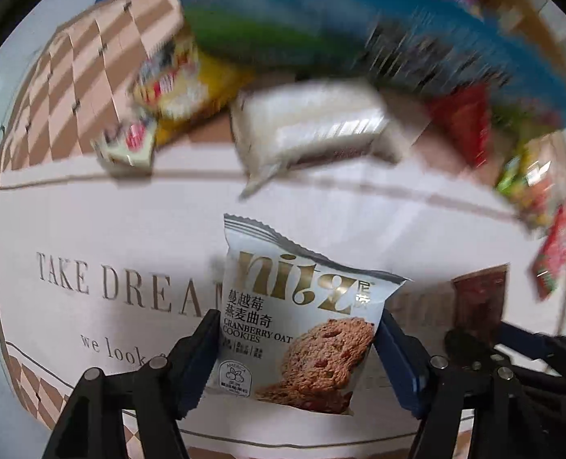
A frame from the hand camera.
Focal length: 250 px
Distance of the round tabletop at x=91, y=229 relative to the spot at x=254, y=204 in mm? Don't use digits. One hundred forty-one millimetres.
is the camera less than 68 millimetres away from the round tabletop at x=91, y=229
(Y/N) N.
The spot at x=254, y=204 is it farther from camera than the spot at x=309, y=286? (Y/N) Y.
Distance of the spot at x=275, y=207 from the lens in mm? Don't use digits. One hundred seventy-one millimetres.
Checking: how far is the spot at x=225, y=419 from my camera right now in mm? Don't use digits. One hundred fifty-nine millimetres.
